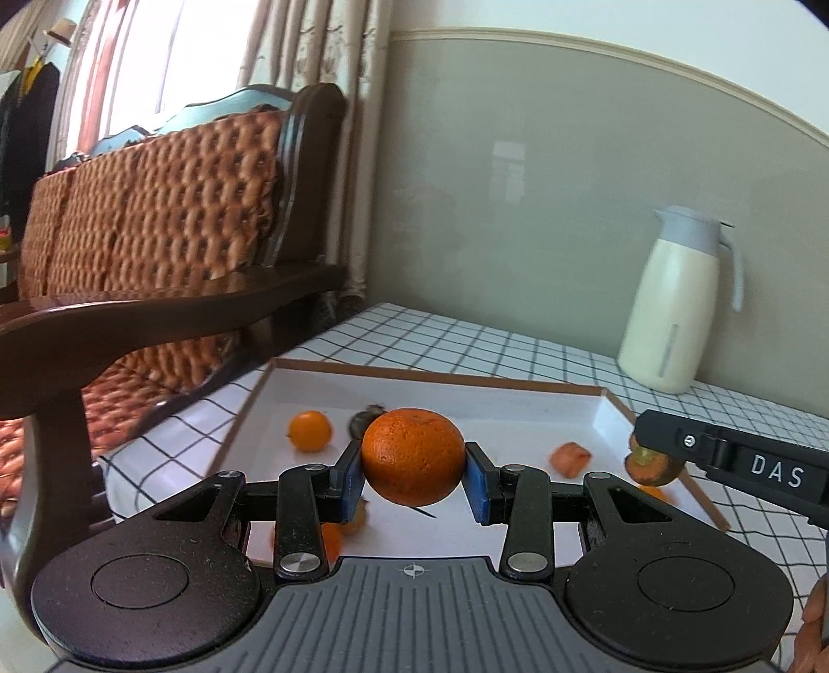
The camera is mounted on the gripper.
Judging sizes from this photo as if everything were the same distance away, would you underestimate or overestimate the size of the mandarin near (413, 452) relative to the cream thermos jug? Overestimate.
Going to the mandarin near (413, 452) after the cream thermos jug, would the gripper head right or left? Left.
Shove the cream thermos jug toward the mandarin near (413, 452): does it go left or right in this picture? Left.
